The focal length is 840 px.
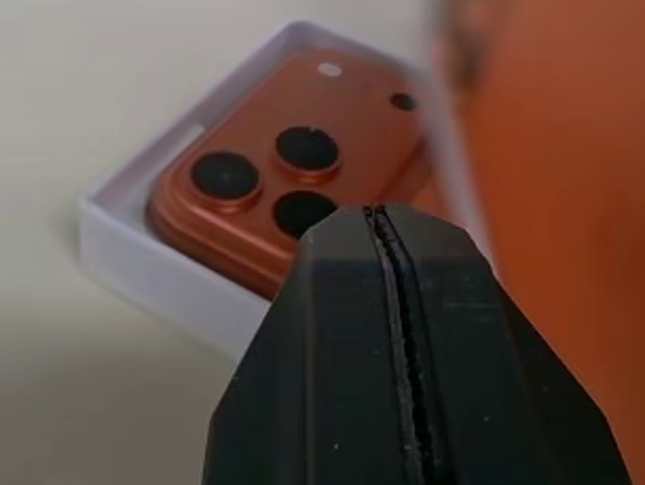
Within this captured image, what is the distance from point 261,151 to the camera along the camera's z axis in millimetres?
184

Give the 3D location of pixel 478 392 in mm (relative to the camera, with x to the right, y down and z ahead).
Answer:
(12, 11, 65)

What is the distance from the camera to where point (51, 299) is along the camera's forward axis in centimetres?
17.4

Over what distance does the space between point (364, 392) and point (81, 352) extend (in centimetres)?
11.5

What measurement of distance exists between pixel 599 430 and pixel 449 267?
0.02 meters

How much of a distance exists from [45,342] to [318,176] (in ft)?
0.21

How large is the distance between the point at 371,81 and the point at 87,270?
0.272ft

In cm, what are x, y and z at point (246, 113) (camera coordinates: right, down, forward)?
(-1.8, -3.0, 19.1)

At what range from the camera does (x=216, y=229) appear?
168mm

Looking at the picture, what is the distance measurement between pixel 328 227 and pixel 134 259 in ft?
0.32

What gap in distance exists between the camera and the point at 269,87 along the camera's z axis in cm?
19.9

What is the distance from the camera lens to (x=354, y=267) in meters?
0.08

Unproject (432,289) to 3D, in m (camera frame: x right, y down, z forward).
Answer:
(0.010, 0.004, 0.074)

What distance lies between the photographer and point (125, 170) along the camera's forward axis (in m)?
0.18

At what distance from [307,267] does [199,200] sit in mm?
98

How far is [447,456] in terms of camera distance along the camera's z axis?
0.06 meters

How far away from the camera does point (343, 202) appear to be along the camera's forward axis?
17.8 centimetres

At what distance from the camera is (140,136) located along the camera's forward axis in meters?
0.22
